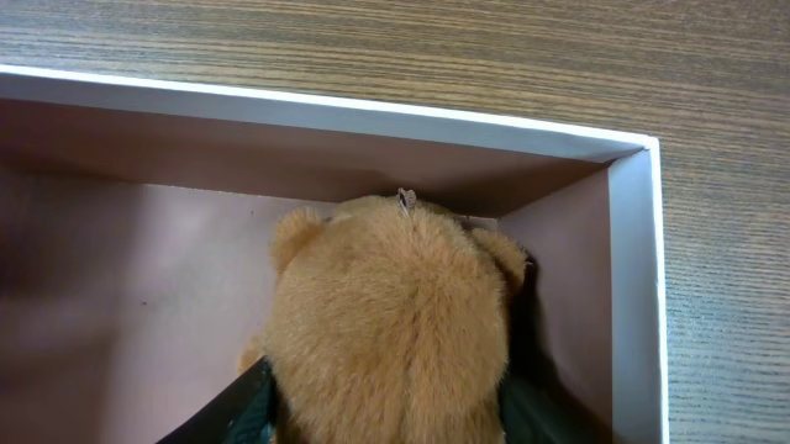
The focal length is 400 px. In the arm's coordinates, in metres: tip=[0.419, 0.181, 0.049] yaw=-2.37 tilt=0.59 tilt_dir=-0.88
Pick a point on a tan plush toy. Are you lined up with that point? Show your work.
Tan plush toy: at (383, 344)
Where the gripper would land: (390, 367)
Error right in the picture ≈ -0.002 m
Error up in the picture ≈ 0.009 m
Picture right, in the arm's axes = (cos(yaw), sin(yaw)) = (cos(-2.37), sin(-2.37)) = (-0.717, -0.697)
Picture up, in the arm's axes = (-sin(yaw), cos(yaw)) = (0.697, -0.717)
Move = error right * picture right + error up * picture up = -0.002 * (-0.717, -0.697) + 0.009 * (0.697, -0.717) = (0.008, -0.005) m
Goal = tip + move = (0.419, 0.181) + (0.008, -0.005) = (0.427, 0.176) m
Distance to move = sqrt(0.008^2 + (-0.005)^2) = 0.009 m
Lined up (within 0.02 m)? 0.009 < 0.02, so yes
